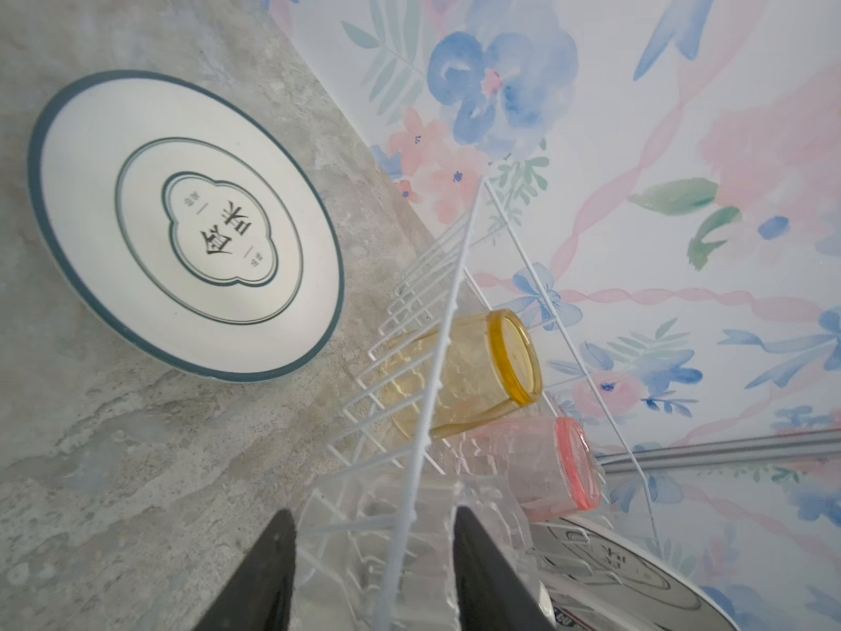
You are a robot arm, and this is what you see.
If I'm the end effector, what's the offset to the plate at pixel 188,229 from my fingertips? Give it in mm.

It's 105 mm to the left, 42 mm up and 146 mm forward.

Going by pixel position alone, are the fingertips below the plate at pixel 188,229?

Yes.

